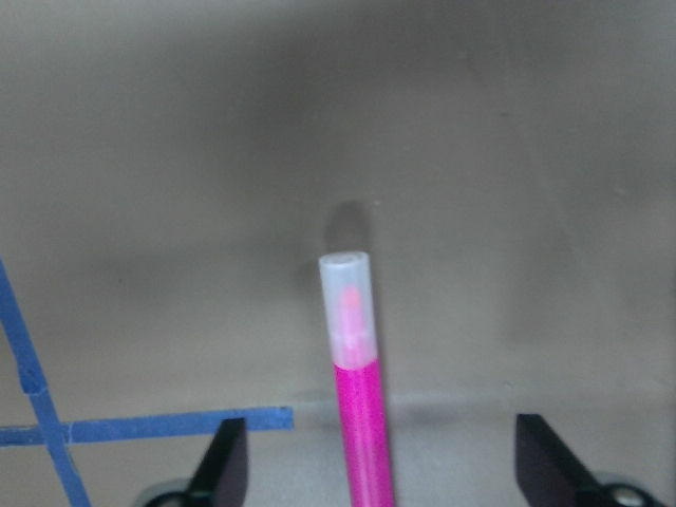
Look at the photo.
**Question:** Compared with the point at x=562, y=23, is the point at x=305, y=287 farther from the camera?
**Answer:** yes

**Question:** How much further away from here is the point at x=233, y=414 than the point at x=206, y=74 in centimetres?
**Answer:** 4.1

